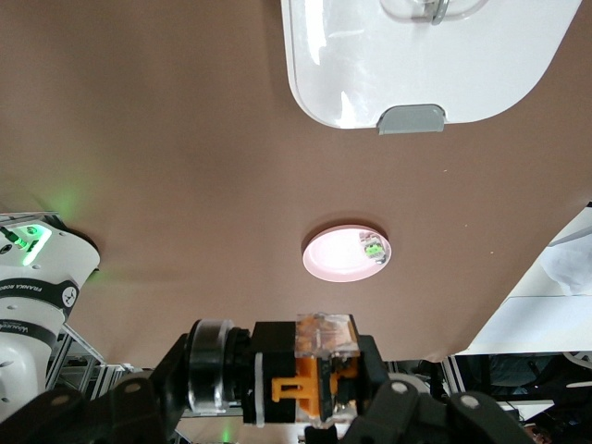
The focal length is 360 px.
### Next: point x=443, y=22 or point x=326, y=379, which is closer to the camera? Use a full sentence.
Out of point x=443, y=22 and point x=326, y=379, closest to the camera is point x=326, y=379.

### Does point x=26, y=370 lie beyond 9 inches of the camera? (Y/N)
Y.

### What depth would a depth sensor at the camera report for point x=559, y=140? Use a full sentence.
From the viewpoint of this photo, point x=559, y=140 is 22.2 inches away.

